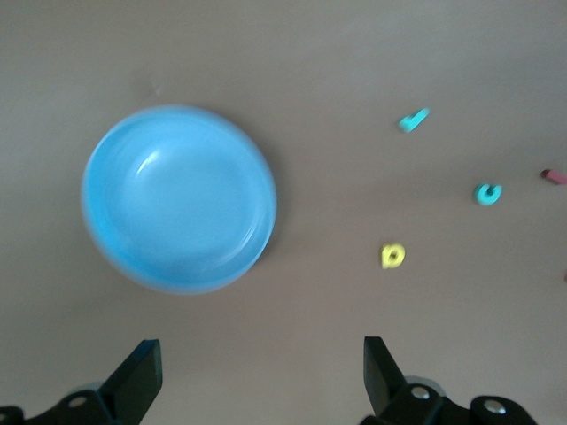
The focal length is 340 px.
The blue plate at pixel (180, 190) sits 0.372 m from the camera.
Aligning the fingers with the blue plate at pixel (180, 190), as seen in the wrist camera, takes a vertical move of 0.071 m up.
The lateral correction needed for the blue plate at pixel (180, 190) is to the left.
